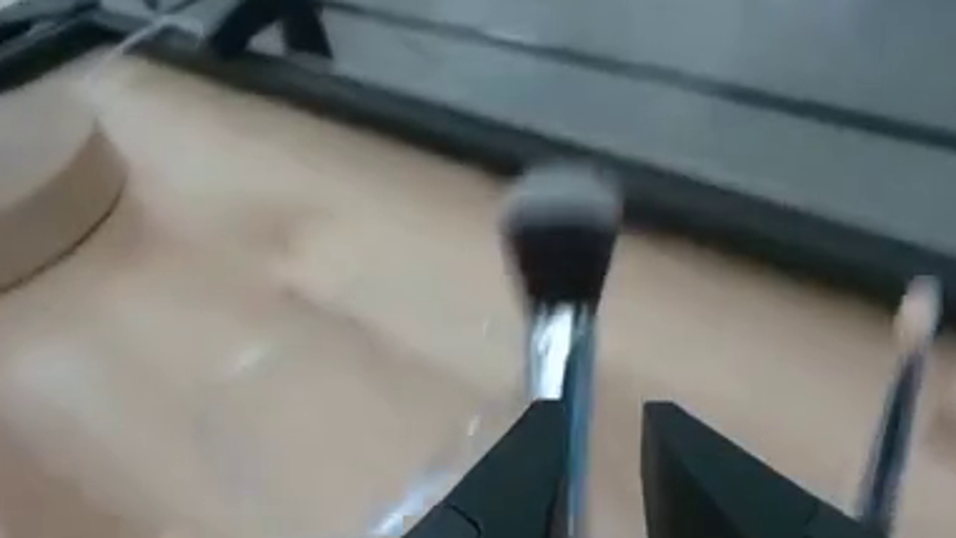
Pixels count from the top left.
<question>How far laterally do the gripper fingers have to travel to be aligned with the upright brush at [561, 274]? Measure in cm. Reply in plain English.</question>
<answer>Compared with the fingertips, the upright brush at [561, 274] sits off to the side by 0.4 cm left.</answer>
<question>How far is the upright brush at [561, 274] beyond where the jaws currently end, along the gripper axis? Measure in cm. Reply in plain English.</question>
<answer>Projected onto the approach axis, the distance from the fingertips to the upright brush at [561, 274] comes to 4.2 cm.</answer>
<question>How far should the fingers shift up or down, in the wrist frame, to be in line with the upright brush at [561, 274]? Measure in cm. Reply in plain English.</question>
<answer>In the tool frame, the up-or-down offset from the tool line to the upright brush at [561, 274] is 0.7 cm up.</answer>
